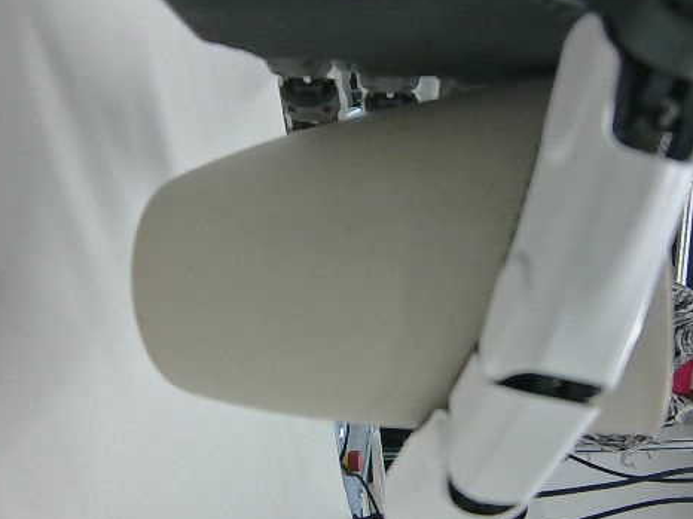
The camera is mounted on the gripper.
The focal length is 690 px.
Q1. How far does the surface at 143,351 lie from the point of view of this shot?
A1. 28.7 cm

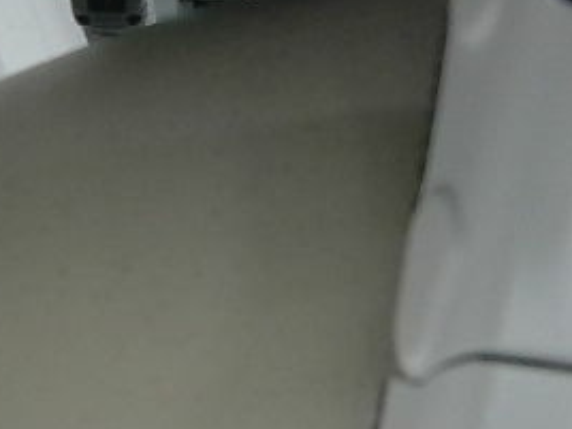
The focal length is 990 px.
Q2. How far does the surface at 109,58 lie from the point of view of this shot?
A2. 12.1 cm

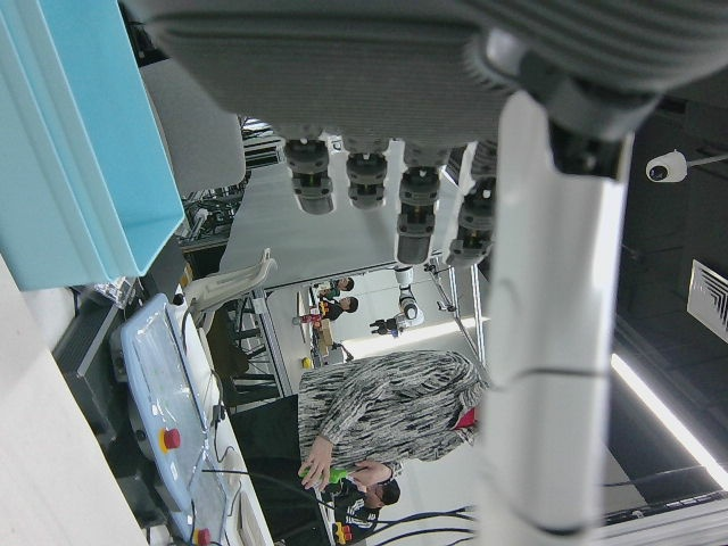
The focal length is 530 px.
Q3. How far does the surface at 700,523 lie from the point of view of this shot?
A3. 78.3 cm

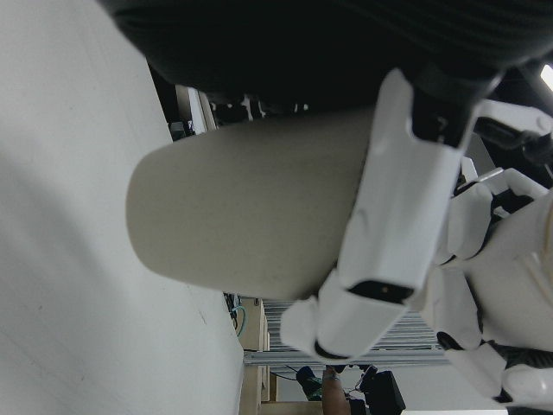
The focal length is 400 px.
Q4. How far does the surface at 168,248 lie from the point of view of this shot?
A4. 13.2 cm

